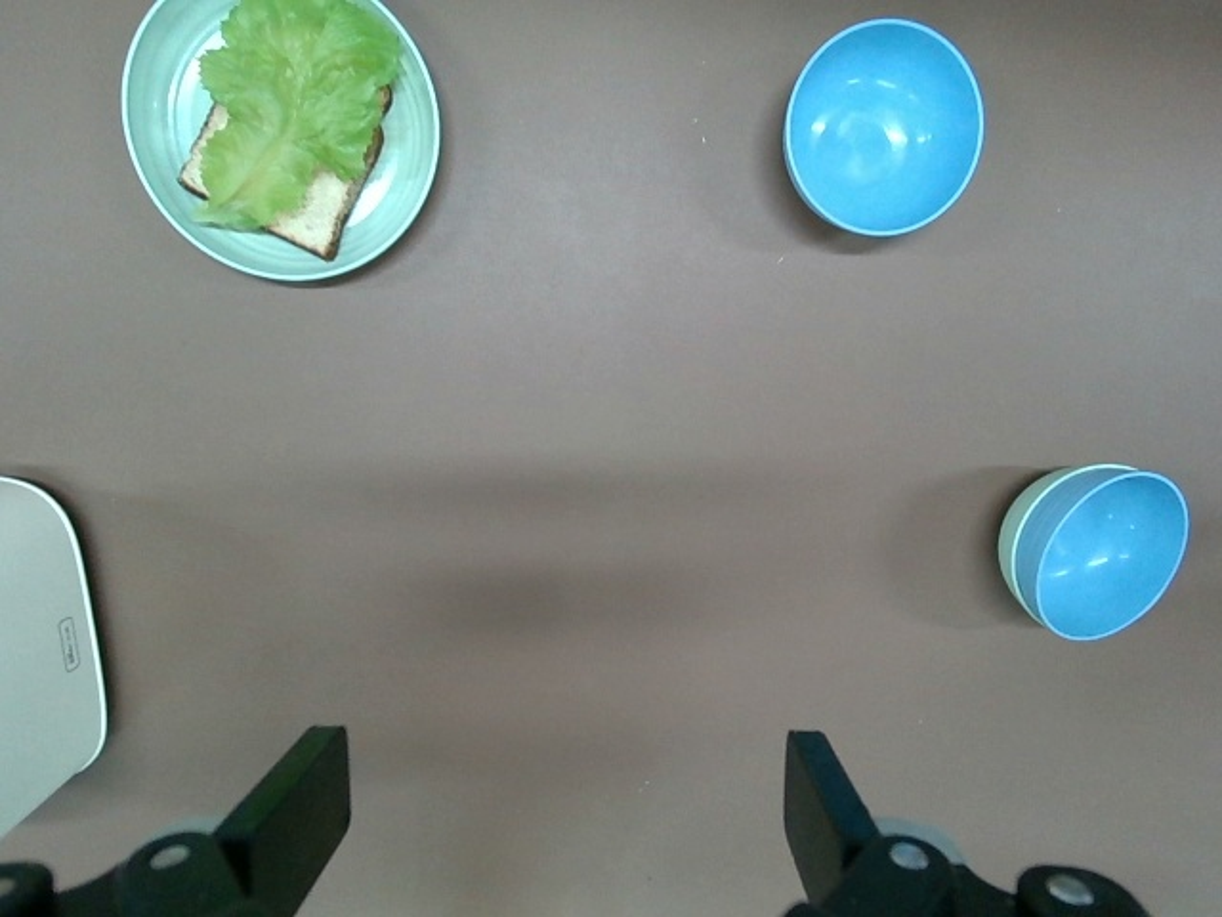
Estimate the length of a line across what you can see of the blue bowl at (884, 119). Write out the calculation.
Physical size ≈ 13.2 cm
Opposite edges: (797, 84), (973, 172)
Size in the image = √((973 - 797)² + (172 - 84)²) = 197 px
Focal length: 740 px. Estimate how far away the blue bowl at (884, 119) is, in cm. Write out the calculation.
Distance = focal length · physical size / size in the image = 740 · 13.2 / 197 = 49.6 cm
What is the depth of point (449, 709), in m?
0.583
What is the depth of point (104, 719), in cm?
54.8
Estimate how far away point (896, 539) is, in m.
0.587
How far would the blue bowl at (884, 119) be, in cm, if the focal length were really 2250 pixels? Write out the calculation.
Distance = focal length · physical size / size in the image = 2250 · 13.2 / 197 = 150.8 cm
